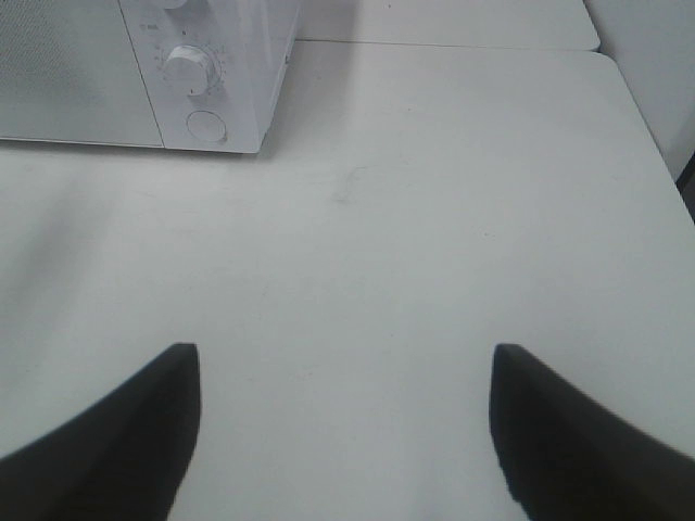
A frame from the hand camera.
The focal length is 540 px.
hand lateral shift for the dial seen at (189, 65) (cm): left: 12.0
distance from camera to the dial seen at (189, 65) (cm): 43.8
the dial seen at (189, 65) vertical alignment error from the gripper's centerline, hand camera (cm): up: 4.7
